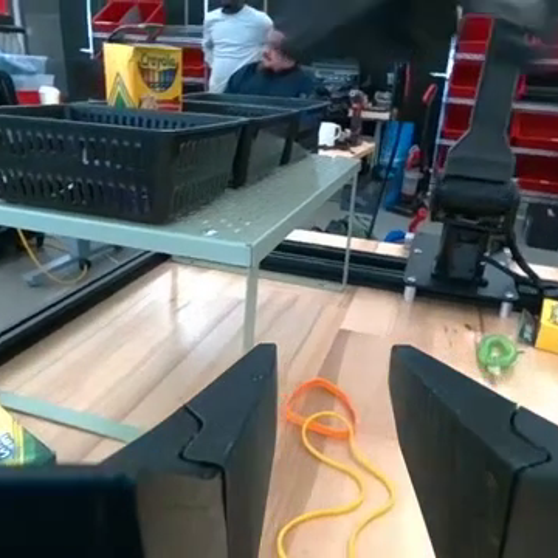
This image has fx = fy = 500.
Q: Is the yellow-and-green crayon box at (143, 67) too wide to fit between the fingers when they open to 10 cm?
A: no
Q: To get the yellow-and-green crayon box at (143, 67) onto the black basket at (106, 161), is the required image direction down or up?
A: down
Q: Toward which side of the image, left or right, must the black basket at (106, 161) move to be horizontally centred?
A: right
